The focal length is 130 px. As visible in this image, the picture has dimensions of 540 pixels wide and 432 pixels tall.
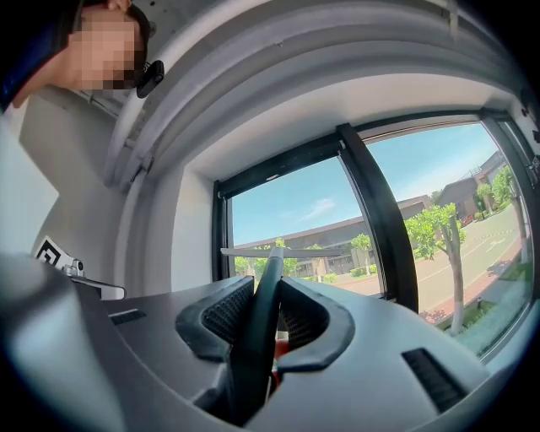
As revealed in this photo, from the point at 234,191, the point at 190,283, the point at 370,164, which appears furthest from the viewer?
the point at 234,191

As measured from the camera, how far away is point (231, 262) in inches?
29.94

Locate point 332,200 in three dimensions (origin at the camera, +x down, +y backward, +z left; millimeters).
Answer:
(-71, -634, -339)

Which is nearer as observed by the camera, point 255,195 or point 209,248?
point 209,248

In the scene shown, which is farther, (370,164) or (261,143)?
(261,143)

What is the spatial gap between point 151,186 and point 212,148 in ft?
3.21

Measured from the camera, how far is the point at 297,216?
0.70 m

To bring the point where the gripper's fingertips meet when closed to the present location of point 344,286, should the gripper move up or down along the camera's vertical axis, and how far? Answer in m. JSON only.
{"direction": "down", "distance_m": 0.287}

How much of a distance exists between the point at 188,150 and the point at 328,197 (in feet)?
3.19

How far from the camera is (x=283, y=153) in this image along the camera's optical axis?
29.55 inches

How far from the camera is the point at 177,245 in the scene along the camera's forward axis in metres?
0.57

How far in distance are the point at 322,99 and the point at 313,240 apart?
686 mm

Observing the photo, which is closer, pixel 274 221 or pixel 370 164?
pixel 370 164

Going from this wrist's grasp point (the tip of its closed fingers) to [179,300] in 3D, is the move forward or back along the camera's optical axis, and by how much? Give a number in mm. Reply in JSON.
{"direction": "back", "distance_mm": 55}

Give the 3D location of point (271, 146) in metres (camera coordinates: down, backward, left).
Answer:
(-0.397, -0.700, -0.019)

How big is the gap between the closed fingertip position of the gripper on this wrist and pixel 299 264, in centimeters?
59.0

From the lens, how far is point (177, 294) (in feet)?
0.19

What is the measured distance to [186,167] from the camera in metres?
0.72

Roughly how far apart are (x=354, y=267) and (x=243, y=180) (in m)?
0.80

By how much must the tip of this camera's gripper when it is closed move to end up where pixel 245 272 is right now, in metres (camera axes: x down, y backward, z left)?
(0.317, -0.643, 0.137)

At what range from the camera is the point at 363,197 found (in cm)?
48.2

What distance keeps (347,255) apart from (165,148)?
1428 mm

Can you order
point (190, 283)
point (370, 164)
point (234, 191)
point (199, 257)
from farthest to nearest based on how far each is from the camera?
point (234, 191)
point (199, 257)
point (190, 283)
point (370, 164)

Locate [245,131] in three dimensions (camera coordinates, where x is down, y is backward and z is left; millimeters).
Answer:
(-421, -580, 117)

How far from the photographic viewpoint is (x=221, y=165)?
0.79 meters

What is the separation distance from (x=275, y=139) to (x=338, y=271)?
2.495 feet

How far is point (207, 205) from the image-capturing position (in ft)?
2.70
